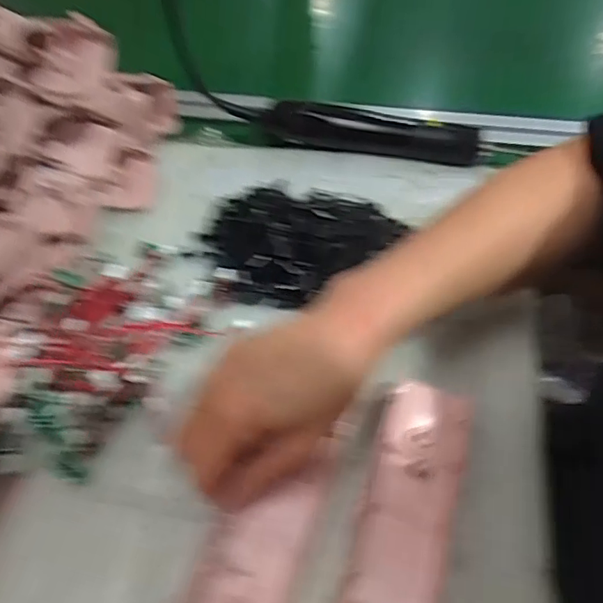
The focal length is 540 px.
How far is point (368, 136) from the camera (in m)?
0.474
